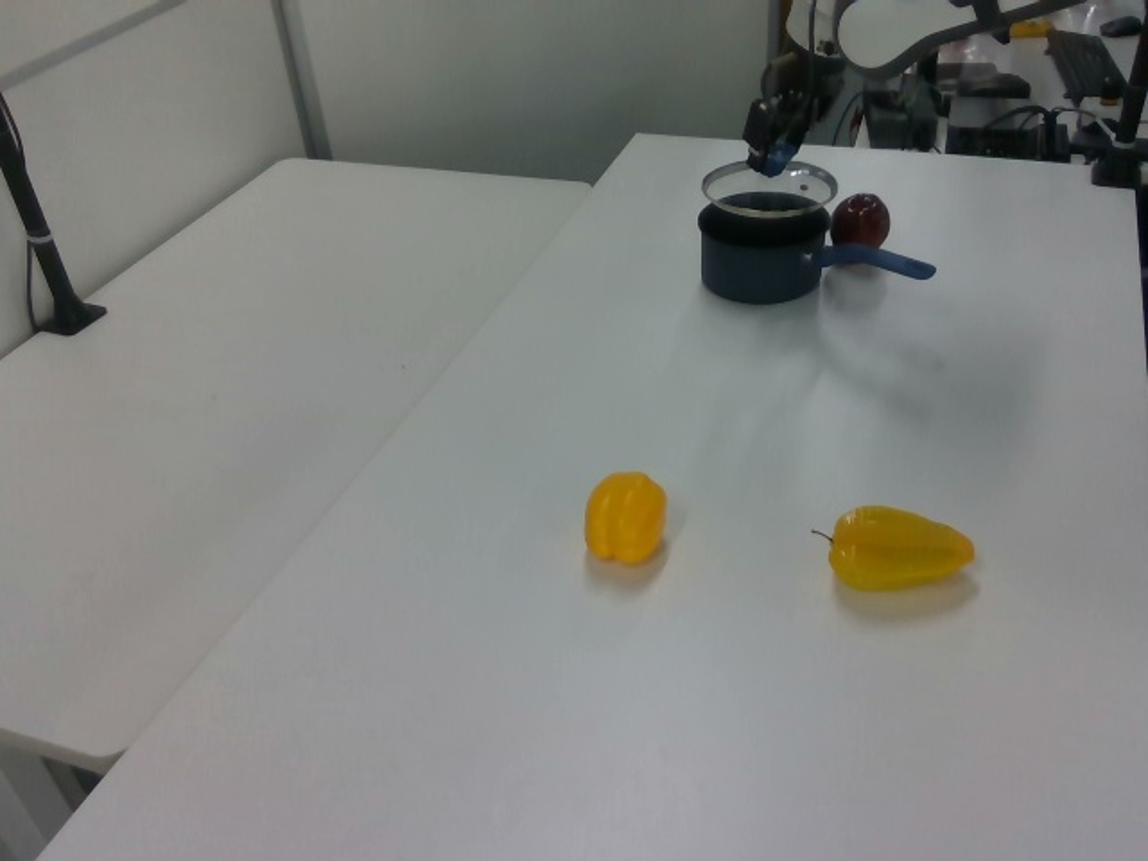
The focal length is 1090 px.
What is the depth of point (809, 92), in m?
1.242
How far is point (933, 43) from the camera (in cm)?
102.7
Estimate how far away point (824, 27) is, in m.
1.171
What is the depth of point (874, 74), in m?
1.078
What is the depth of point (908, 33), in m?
1.029
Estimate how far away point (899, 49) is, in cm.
104.2
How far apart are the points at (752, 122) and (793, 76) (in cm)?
7.0
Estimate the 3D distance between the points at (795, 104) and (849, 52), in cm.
20.6
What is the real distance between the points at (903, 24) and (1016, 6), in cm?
10.1
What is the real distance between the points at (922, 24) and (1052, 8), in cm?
11.2
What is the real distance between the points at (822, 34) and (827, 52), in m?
0.020
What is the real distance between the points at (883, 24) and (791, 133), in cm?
33.2
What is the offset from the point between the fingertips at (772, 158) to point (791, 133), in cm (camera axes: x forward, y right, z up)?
-0.3, 2.4, 3.1
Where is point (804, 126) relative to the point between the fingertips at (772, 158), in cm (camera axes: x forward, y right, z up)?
-2.3, 3.5, 3.4
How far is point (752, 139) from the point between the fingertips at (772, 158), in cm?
7.9
